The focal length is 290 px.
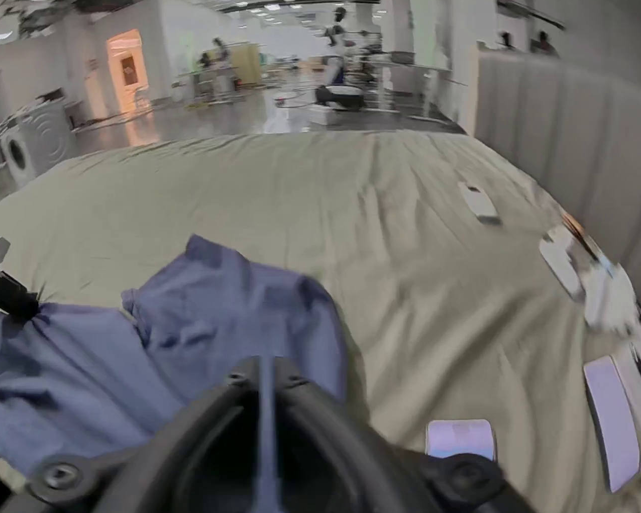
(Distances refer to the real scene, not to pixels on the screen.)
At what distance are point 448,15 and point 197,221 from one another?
4021mm

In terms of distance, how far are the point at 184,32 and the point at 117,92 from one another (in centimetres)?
238.2

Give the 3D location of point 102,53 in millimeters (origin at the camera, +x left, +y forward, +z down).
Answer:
(5347, 4498, -5249)

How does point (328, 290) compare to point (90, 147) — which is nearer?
point (328, 290)

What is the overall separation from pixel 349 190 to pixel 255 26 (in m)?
7.588

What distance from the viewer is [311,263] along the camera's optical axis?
0.410 m

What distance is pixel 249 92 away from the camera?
5567 mm

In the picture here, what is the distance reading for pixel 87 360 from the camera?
0.234 meters

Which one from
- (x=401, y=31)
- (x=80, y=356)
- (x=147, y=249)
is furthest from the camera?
(x=401, y=31)

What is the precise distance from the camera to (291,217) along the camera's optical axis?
0.503m

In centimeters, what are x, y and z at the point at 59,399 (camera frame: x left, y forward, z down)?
(26.5, 18.9, 16.3)

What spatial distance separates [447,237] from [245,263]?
0.330 meters

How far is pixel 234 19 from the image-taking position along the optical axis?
5.320 meters

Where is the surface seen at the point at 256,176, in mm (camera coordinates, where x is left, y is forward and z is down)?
(151, 653, -192)

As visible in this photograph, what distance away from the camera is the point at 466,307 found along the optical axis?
34.3 centimetres

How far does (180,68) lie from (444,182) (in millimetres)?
7493

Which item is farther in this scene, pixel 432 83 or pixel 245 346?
pixel 432 83

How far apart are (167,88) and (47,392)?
7452mm

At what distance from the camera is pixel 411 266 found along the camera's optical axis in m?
0.406

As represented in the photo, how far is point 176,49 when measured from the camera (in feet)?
16.699

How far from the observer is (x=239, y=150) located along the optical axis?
812 millimetres

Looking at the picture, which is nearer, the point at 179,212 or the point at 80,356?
the point at 80,356

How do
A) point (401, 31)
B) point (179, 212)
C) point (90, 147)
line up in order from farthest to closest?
point (401, 31) → point (90, 147) → point (179, 212)
